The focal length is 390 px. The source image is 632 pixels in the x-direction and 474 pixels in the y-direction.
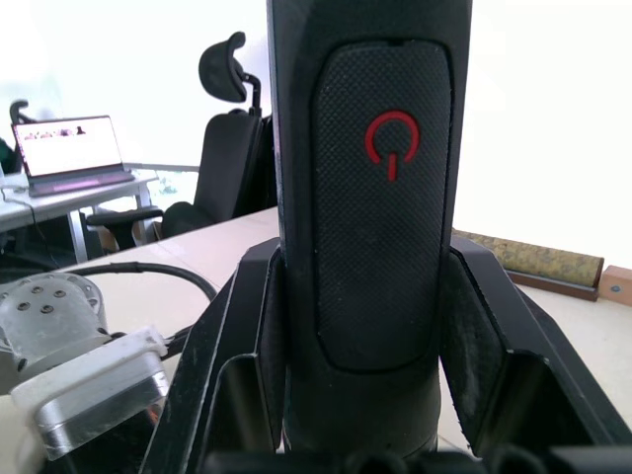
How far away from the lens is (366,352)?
0.254 feet

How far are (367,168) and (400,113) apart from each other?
10 mm

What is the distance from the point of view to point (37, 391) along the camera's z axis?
0.134 metres

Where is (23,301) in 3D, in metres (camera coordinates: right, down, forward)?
(-0.154, 0.036, 0.204)

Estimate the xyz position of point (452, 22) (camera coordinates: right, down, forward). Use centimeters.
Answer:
(2.3, -3.4, 6.2)

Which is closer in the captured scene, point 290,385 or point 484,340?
point 484,340

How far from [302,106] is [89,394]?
12.7cm

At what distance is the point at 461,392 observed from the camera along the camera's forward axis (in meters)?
0.070

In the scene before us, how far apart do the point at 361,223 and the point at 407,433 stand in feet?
0.172

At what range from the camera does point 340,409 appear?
8.3cm

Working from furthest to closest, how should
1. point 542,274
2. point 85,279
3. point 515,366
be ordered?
point 542,274
point 85,279
point 515,366

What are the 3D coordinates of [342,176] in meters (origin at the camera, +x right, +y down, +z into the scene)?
(0.005, -0.010, 0.066)

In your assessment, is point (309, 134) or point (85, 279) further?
point (85, 279)

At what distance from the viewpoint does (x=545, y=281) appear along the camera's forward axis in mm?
525

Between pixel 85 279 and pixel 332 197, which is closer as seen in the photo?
pixel 332 197

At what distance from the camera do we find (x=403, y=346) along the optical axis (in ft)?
0.255

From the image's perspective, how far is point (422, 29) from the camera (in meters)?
0.061

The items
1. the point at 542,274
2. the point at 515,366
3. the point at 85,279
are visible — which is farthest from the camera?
the point at 542,274

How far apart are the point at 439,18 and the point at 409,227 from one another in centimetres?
3.4

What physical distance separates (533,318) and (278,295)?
0.045 meters

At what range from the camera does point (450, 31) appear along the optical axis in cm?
6.2

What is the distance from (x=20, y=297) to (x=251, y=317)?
206 millimetres

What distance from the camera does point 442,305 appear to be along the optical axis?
0.259 ft
